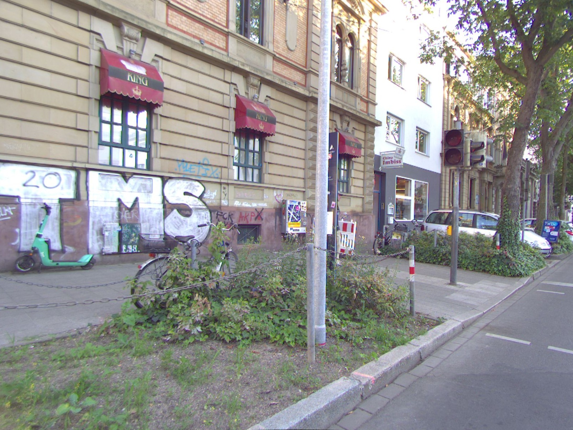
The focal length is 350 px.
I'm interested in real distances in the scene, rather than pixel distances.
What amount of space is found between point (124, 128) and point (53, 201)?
2.07 metres

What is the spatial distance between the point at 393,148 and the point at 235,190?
8604 millimetres

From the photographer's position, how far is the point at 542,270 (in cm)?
1012

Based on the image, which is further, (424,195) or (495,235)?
(424,195)

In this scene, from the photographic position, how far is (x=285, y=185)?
11465mm

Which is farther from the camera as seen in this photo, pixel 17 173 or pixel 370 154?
pixel 370 154

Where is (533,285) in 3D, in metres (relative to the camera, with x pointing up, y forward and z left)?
(-1.53, 7.73, -5.56)

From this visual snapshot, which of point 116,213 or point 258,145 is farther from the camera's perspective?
point 258,145

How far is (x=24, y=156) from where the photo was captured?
654 centimetres

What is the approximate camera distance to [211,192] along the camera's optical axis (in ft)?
31.4

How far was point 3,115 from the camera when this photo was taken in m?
6.37

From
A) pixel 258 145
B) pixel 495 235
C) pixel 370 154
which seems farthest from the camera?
pixel 370 154

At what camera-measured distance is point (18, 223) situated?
6488 millimetres

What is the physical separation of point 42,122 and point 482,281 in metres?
9.51

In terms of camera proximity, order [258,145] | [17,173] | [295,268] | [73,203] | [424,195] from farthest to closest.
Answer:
[424,195]
[258,145]
[73,203]
[17,173]
[295,268]

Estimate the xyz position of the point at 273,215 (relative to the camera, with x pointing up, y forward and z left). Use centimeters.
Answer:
(-1, 1113, 39)

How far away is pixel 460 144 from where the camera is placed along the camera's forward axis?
718 cm

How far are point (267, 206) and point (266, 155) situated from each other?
1504mm

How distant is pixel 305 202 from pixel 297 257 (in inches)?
277

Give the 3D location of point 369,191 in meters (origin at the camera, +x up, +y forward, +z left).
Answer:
(0.97, 15.25, -3.60)

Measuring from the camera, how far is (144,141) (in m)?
8.24

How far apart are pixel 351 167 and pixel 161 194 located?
820 cm

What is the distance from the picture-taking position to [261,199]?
10773mm
